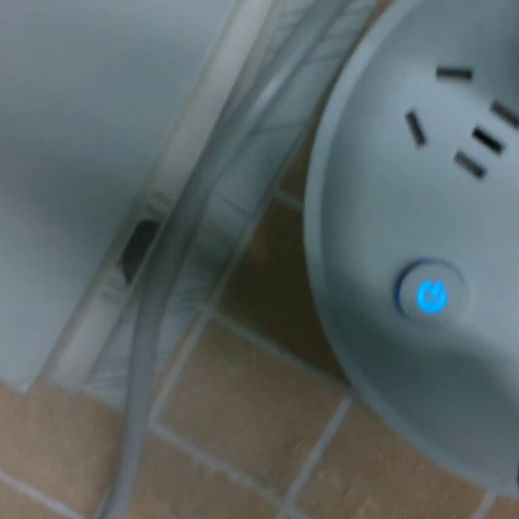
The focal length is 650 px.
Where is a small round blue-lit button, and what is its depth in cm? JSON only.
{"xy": [432, 293], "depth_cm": 15.0}
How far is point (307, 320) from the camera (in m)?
0.19
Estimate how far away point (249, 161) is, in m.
0.18
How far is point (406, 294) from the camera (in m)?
0.15
